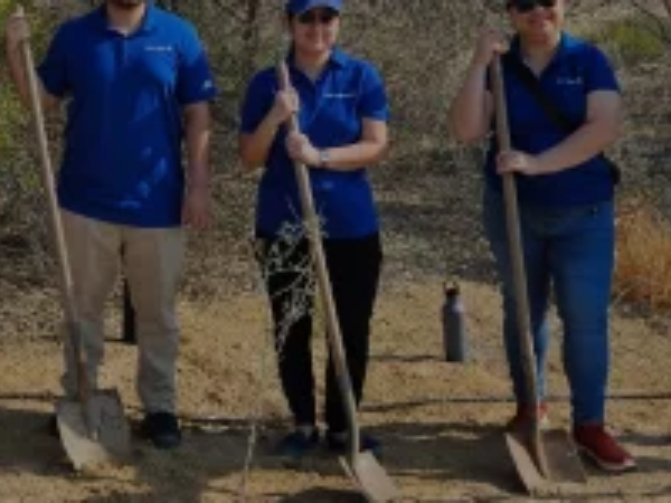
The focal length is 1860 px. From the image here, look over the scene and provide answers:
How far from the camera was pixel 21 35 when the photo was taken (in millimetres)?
5119

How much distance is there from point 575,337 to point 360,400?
2.56ft

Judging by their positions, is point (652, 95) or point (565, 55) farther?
point (652, 95)

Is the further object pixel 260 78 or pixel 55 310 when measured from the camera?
pixel 55 310

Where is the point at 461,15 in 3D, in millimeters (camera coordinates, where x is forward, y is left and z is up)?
(9641, -635, 1209)

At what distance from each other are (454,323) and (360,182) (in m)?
1.76

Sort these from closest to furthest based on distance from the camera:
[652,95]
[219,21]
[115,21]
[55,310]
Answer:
1. [115,21]
2. [55,310]
3. [219,21]
4. [652,95]

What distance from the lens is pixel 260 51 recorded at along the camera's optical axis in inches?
359

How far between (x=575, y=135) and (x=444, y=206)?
503 cm

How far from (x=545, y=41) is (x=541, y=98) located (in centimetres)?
16

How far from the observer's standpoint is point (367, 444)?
5.63 metres

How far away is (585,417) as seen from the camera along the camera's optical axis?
5645 mm

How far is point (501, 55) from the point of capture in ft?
17.1

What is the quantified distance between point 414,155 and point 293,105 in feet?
18.7

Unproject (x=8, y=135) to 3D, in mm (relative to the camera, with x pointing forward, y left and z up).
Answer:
(7598, 1349, 481)

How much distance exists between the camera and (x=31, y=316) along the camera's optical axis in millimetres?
7382

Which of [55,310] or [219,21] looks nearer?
[55,310]

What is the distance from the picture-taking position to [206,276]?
8025mm

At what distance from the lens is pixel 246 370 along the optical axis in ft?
22.1

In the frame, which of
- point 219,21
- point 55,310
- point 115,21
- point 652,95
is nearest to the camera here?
point 115,21

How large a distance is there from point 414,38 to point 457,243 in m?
1.09

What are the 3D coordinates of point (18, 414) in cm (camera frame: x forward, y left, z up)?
(603, 104, -54)

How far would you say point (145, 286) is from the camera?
5.41 metres
